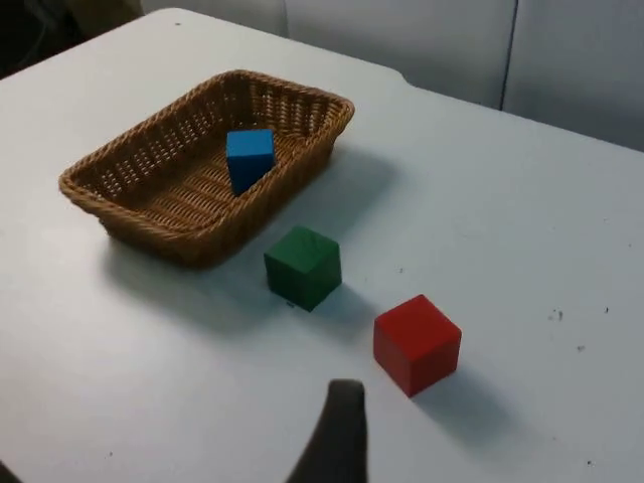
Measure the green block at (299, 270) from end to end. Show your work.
Actual size ≈ 7.2 cm
Edge pixels: (276, 293), (332, 241)
Apparent size = √((332 − 276)² + (293 − 241)²) = 76 px
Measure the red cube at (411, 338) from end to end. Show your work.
Actual size ≈ 6.9 cm
Edge pixels: (388, 311), (445, 376)
Apparent size = √((445 − 388)² + (376 − 311)²) = 86 px
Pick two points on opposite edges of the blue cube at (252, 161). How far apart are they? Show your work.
Actual size ≈ 4.8 cm
Edge pixels: (228, 164), (274, 160)
Apparent size = √((274 − 228)² + (164 − 160)²) = 46 px
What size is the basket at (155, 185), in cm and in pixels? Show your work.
Actual size ≈ 29.5 cm
Edge pixels: (112, 235), (335, 94)
Apparent size = √((335 − 112)² + (235 − 94)²) = 264 px
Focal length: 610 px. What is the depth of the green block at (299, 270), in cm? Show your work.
Distance from the camera = focal length × actual size ÷ apparent size = 610 × 7.2 ÷ 76 = 57.8 cm
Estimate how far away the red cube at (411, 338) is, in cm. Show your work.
Distance from the camera = focal length × actual size ÷ apparent size = 610 × 6.9 ÷ 86 = 48.9 cm
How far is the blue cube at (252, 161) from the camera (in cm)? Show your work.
Distance from the camera = focal length × actual size ÷ apparent size = 610 × 4.8 ÷ 46 = 63.7 cm
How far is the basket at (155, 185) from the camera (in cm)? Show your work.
Distance from the camera = focal length × actual size ÷ apparent size = 610 × 29.5 ÷ 264 = 68.2 cm
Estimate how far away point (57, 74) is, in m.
0.926
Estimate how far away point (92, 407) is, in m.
0.491
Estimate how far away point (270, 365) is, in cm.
51.2
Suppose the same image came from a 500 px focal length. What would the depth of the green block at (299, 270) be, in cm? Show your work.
Distance from the camera = focal length × actual size ÷ apparent size = 500 × 7.2 ÷ 76 = 47.4 cm
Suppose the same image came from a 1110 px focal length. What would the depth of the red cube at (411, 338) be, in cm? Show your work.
Distance from the camera = focal length × actual size ÷ apparent size = 1110 × 6.9 ÷ 86 = 89.1 cm
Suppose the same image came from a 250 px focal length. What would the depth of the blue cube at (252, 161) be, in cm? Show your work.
Distance from the camera = focal length × actual size ÷ apparent size = 250 × 4.8 ÷ 46 = 26.1 cm
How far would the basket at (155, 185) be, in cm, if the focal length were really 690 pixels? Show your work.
Distance from the camera = focal length × actual size ÷ apparent size = 690 × 29.5 ÷ 264 = 77.1 cm
